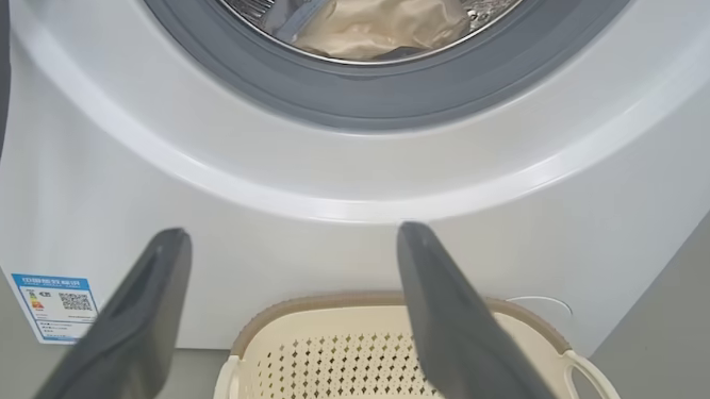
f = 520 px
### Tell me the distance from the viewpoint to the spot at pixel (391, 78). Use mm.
372

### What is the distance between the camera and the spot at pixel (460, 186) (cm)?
40.3

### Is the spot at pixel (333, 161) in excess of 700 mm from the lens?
Nope.

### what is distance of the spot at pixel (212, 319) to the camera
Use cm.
48.3

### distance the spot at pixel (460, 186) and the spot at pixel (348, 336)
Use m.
0.171

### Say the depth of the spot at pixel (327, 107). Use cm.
35.1

